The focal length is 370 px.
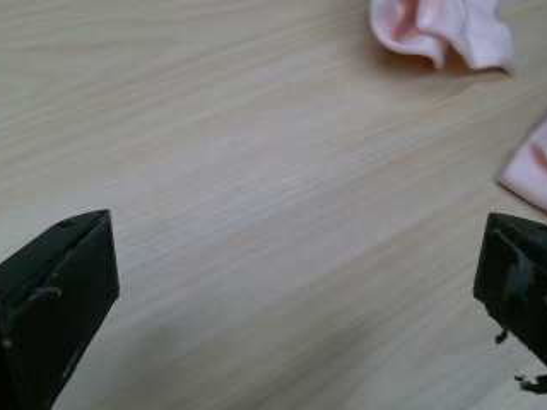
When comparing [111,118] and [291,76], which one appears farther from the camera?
[291,76]

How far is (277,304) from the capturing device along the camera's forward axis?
0.405 ft

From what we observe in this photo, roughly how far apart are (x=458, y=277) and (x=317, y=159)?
0.230 ft

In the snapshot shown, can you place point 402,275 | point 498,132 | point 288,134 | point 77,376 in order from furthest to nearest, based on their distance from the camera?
point 498,132 > point 288,134 > point 402,275 > point 77,376

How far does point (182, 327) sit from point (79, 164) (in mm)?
73

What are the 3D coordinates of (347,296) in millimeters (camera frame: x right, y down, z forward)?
(25, 31, 128)

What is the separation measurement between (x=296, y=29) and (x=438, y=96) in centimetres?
8.1

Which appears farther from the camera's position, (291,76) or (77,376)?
(291,76)

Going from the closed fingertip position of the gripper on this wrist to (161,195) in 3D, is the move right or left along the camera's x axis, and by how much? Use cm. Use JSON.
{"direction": "left", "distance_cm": 4.8}

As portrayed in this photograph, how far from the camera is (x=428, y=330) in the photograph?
127mm

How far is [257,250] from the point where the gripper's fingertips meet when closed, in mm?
23

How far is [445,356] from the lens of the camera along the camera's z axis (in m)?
0.124

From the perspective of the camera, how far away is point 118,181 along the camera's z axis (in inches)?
5.39

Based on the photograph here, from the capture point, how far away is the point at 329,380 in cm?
11.4

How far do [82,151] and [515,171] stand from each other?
180 mm

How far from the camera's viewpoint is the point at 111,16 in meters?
0.181

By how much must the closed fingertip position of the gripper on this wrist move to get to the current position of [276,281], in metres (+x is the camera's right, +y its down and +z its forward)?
(-0.005, 0.018, 0.013)

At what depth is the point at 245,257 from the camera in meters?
0.130

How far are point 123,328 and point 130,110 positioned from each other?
9.0 centimetres

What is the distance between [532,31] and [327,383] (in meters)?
0.244

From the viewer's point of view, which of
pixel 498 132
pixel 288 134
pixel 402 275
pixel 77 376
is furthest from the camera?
pixel 498 132

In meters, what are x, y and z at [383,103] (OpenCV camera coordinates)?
(0.052, -0.048, 0.178)

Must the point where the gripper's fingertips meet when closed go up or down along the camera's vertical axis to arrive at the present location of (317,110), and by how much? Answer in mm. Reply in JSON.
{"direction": "up", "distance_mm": 51}

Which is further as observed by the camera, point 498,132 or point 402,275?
point 498,132

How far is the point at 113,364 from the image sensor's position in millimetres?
107

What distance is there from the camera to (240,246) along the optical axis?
0.132 meters

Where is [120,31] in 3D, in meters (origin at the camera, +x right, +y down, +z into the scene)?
(-0.074, -0.084, 0.177)
